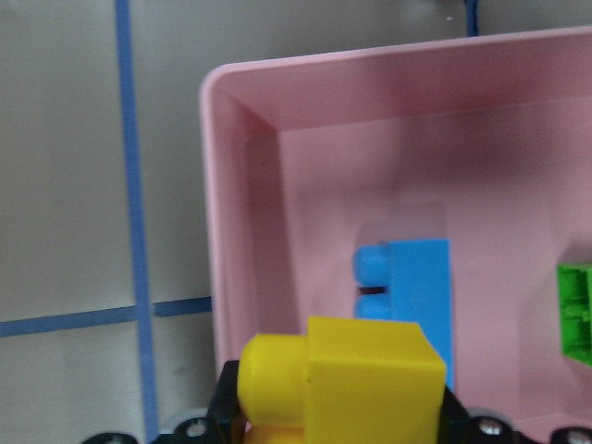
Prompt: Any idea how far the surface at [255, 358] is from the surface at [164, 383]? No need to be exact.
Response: approx. 21 centimeters

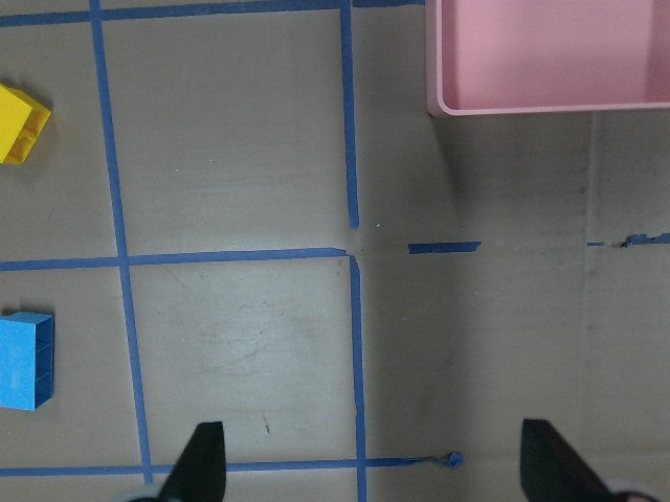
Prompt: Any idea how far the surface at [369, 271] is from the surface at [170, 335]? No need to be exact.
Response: approx. 22 centimeters

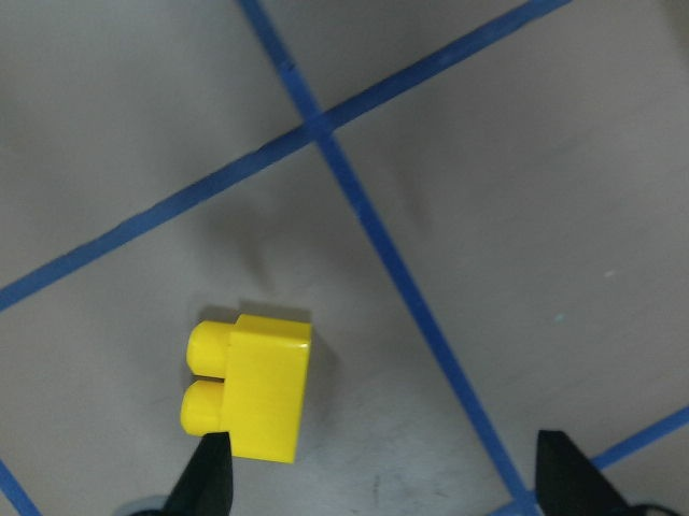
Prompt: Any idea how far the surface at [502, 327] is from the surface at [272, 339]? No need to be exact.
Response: approx. 12 centimeters

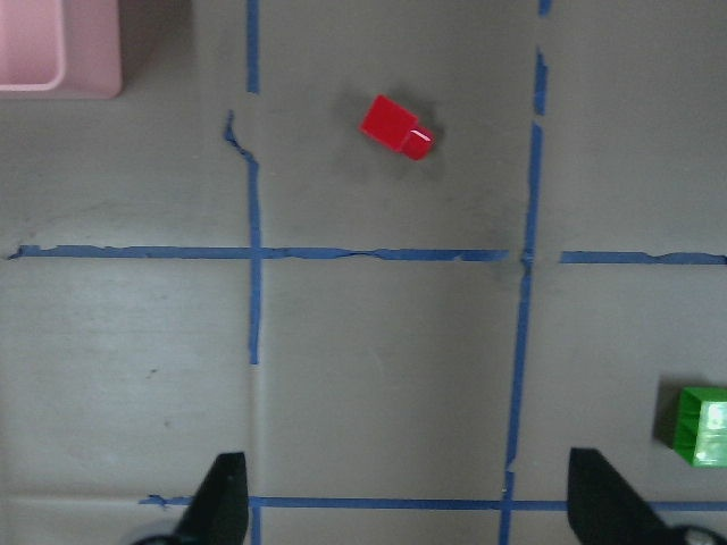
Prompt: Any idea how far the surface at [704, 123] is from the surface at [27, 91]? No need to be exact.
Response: approx. 52 centimeters

